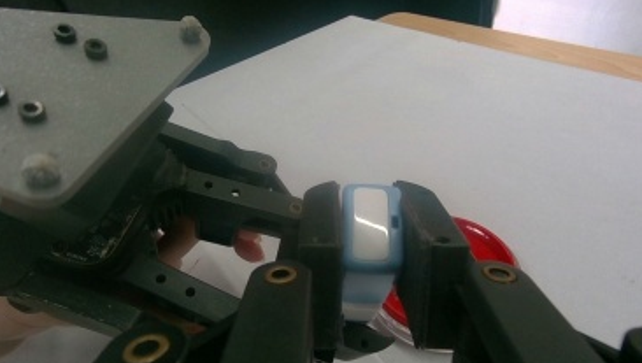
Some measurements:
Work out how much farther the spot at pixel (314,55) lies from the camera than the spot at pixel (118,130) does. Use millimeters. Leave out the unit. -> 393
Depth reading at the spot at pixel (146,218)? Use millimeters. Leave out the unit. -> 132
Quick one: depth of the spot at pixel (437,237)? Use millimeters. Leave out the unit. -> 74
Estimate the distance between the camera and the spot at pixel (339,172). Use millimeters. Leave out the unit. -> 296
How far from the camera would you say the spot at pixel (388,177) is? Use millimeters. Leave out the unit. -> 282
